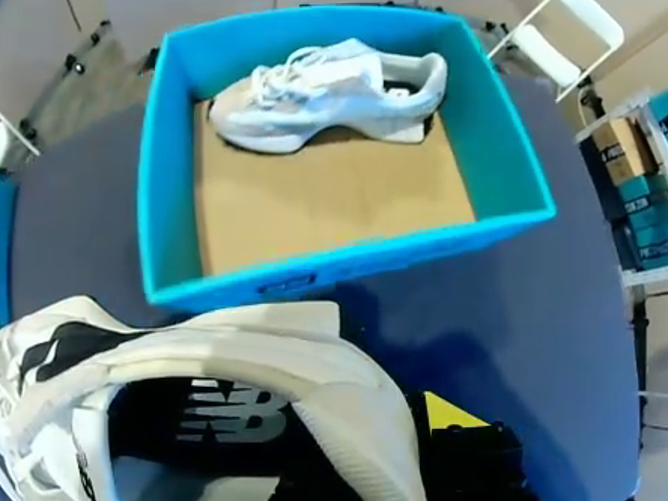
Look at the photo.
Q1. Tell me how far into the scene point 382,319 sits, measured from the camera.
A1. 0.358 m.

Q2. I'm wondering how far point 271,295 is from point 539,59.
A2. 1.515 m.

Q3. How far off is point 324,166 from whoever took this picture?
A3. 0.391 m.

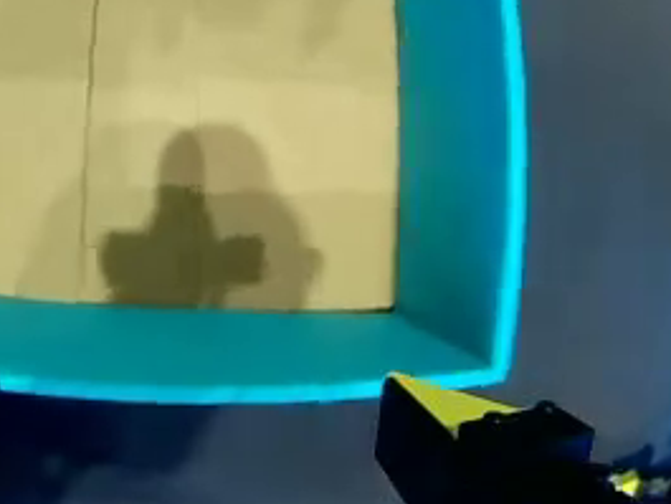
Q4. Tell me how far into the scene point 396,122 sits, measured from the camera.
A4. 0.367 m.

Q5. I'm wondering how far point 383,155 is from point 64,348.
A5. 0.239 m.

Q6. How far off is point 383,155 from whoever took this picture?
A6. 0.367 m.

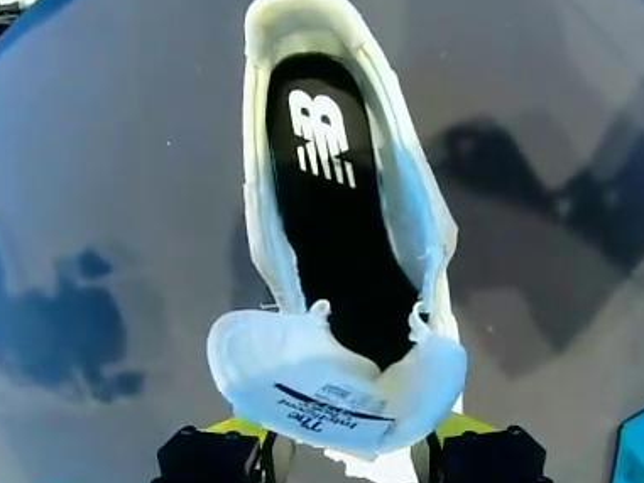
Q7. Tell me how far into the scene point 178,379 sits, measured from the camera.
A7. 0.259 m.

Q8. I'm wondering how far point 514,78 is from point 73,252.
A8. 0.386 m.

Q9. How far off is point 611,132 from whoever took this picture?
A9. 0.203 m.

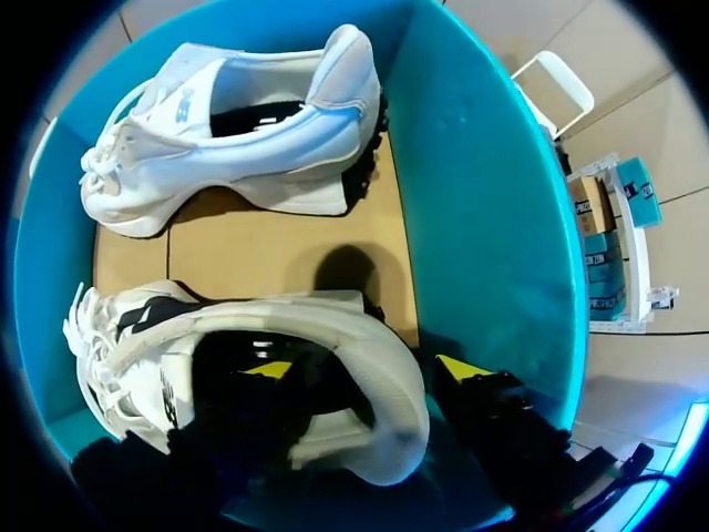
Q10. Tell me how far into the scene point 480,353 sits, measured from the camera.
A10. 0.105 m.

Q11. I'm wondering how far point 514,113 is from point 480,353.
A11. 0.111 m.

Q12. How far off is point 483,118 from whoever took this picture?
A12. 0.077 m.

